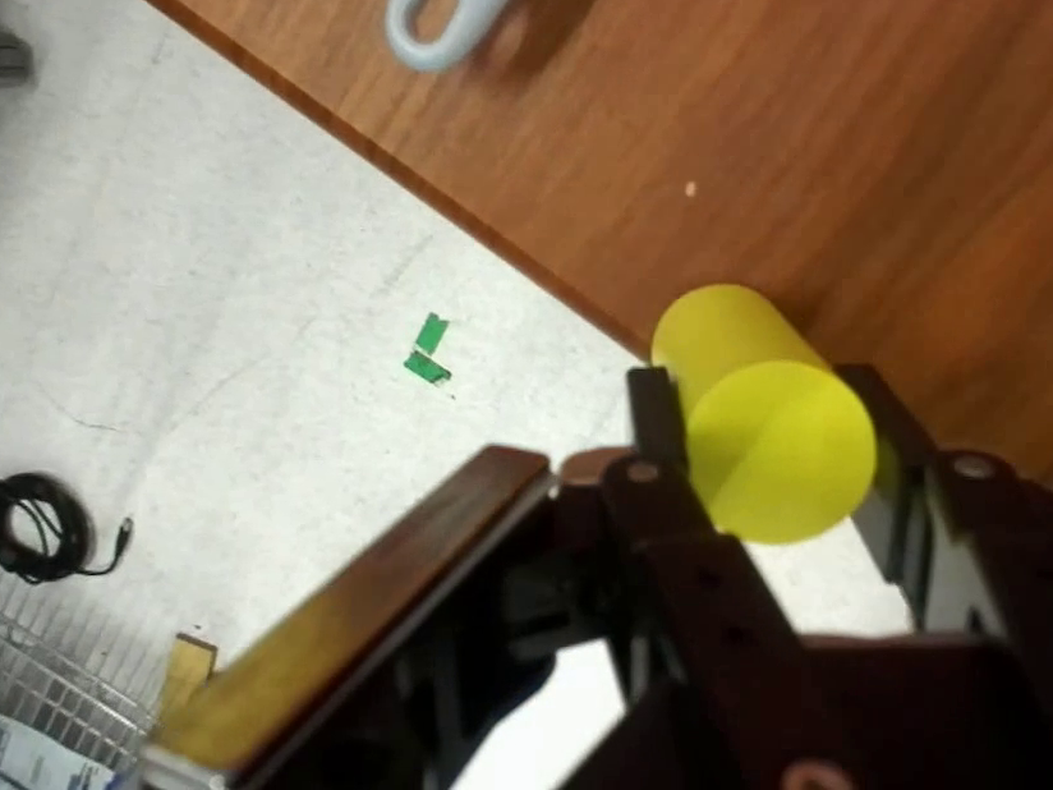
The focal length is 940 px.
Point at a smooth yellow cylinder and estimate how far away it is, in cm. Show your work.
Location: (781, 433)
Edge pixels: (686, 434), (845, 384)
Size in pixels = sqrt((845 - 686)^2 + (434 - 384)^2) = 167 px
True size: about 2.5 cm
Depth = focal length * true size / size in pixels = 940 * 2.5 / 167 = 14.1 cm
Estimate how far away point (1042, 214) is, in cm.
18.9
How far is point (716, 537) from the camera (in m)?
0.104
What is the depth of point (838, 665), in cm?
9.2
